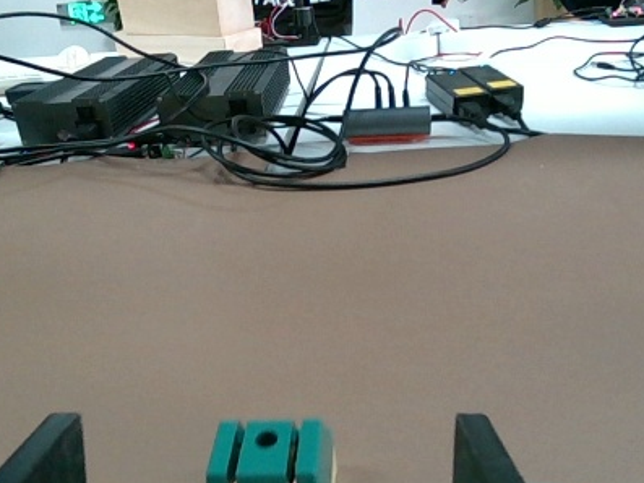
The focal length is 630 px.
Pixel x=433, y=123 lies at roughly 708 millimetres from the camera.
In terms of distance to the camera, between pixel x=382, y=200 and pixel x=271, y=401 the larger belongs to pixel x=382, y=200.
Pixel x=83, y=418 has a depth from the camera of 326 millimetres.
Pixel x=271, y=401 lies at a distance from pixel x=83, y=418 of about 98 millimetres.
